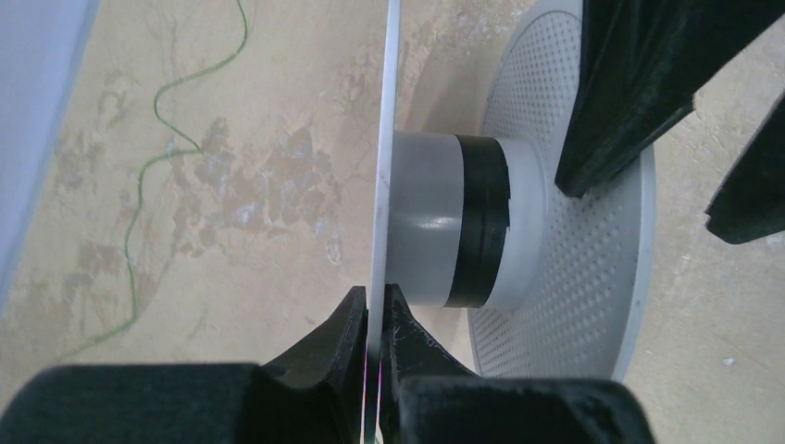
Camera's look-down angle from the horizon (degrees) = 74
